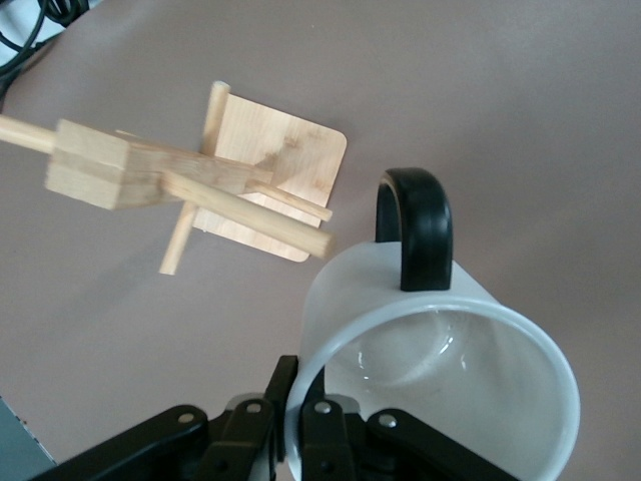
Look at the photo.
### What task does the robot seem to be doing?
It seems to be hanging a mug on a wooden rack.

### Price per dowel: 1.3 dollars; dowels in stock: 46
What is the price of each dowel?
Each dowel costs 1.3 dollars.

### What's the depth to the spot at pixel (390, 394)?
21.0 cm

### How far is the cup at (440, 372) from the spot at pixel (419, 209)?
11.8 cm

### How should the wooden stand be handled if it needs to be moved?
Gently, holding its base or post

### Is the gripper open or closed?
Closed on the mug's rim

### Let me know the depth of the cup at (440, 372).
20.6 cm

